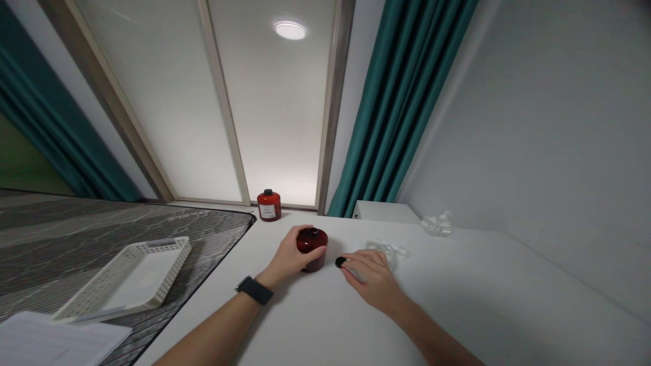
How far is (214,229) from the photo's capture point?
2.505 feet

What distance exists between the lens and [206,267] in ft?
1.864

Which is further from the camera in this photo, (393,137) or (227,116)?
(227,116)

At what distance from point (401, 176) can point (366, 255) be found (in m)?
1.071

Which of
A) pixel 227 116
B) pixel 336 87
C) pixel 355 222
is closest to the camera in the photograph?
pixel 355 222

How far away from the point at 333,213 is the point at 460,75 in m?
1.559

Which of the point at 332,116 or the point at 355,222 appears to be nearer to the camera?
the point at 355,222

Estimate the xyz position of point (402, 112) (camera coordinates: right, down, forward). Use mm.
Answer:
(455, -567, 938)

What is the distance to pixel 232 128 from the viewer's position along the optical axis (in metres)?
1.327

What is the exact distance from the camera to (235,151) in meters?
1.477

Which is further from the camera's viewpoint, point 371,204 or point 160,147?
point 160,147

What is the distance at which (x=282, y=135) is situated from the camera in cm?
138.8

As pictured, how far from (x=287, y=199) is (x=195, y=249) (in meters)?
1.123

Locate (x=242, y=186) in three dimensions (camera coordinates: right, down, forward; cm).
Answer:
(-90.2, 1.8, 175.4)

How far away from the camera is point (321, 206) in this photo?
5.384 ft

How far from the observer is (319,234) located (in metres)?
0.364

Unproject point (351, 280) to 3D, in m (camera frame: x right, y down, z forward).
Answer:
(0.051, 0.239, 0.303)

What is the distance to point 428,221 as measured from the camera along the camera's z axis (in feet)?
1.939

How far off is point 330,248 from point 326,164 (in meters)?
1.012

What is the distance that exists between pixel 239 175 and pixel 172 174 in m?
0.760

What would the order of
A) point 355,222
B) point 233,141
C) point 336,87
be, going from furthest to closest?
point 233,141
point 336,87
point 355,222

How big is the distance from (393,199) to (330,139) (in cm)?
86.3

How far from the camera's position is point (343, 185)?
4.345 ft
